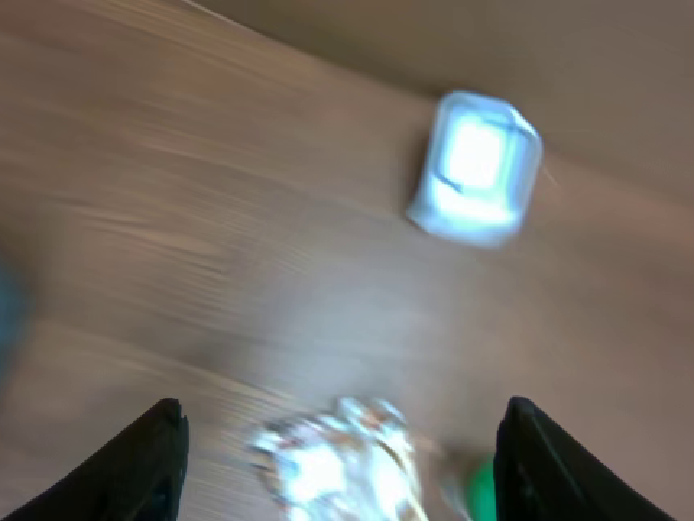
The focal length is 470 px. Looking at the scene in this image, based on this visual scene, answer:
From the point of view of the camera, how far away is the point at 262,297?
18.94 inches

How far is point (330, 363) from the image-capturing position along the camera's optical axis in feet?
1.581

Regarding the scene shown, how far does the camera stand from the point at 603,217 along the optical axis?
1.930ft

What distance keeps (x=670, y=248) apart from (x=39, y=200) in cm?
72.3

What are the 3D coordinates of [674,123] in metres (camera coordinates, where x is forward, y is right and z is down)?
(0.506, 0.338, -0.142)

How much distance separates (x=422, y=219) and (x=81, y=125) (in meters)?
0.375

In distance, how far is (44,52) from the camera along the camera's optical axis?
1.587ft

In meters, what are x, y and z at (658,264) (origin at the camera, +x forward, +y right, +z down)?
(0.591, 0.376, 0.004)

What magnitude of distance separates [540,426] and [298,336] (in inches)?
16.12

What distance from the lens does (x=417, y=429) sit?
48.8cm

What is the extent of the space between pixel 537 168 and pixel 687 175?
0.172m

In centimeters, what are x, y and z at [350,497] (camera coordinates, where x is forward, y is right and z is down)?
(43.7, 0.3, 22.1)

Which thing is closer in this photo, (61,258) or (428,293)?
(61,258)

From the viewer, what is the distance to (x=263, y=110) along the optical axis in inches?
20.61

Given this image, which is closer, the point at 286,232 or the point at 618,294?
the point at 286,232

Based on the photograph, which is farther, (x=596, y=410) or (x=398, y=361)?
(x=596, y=410)

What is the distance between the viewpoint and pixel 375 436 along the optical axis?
47.5 cm

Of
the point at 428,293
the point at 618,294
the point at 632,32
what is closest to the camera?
the point at 632,32

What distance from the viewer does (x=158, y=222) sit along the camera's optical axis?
0.473m

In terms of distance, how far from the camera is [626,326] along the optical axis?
1.852 feet

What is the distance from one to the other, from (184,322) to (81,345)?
0.323ft

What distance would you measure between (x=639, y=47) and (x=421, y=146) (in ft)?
0.722

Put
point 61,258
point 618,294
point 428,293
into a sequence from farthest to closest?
1. point 618,294
2. point 428,293
3. point 61,258
